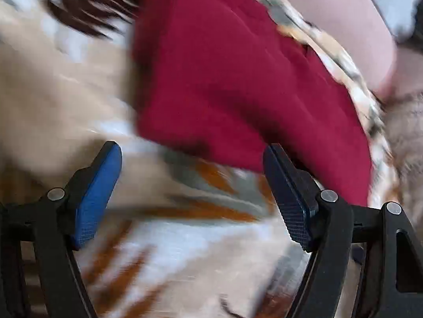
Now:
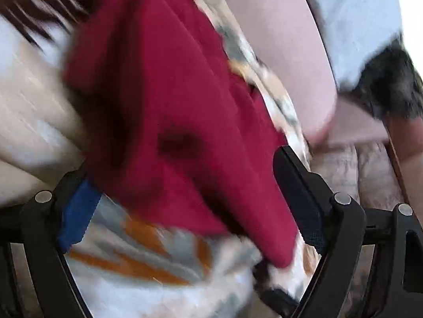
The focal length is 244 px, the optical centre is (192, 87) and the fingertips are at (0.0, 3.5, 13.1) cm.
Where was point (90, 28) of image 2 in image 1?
[144, 14]
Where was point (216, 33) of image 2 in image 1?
[259, 4]
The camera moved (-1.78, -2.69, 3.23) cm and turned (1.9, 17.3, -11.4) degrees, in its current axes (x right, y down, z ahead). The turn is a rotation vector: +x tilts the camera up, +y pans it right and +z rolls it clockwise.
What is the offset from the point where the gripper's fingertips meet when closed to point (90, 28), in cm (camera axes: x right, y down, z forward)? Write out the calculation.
In image 1: (144, 14)
Lens distortion: large, but it mostly cancels out here
Without the rotation = (144, 14) rotated by (-1.9, -17.3, 11.4) degrees = (78, -1)
Parallax in y = -1 - 28 = -29 px
Pixels from centre = -1 - 87 = -88 px
Depth = (focal length · move down - pixels from centre · move ahead) / parallax = (244 · (-2.69) - (-88) · 3.23) / (-29) = (-656.36 - (-284.24)) / (-29) = -372.12 / (-29) = 12.8 cm
Right of the camera ≈ -5.9 cm
Down from the camera ≈ -3.4 cm
From the fingertips = (right, down, depth) - fingertips = (-5.9, -3.4, 12.8) - (0.0, 3.5, 13.1) = (-5.9, -6.9, -0.3) cm
Would closing now pinch that exact spot? no
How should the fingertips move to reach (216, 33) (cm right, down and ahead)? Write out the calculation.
In image 1: (259, 4)
Lens distortion: too large to triangulate
Depth by eye ≈ 34.6 cm
Right of the camera ≈ 3.5 cm
Down from the camera ≈ -7.8 cm
From the fingertips = (right, down, depth) - fingertips = (3.5, -7.8, 34.6) - (0.0, 3.5, 13.1) = (3.5, -11.3, 21.5) cm
Would closing now pinch that exact spot? no
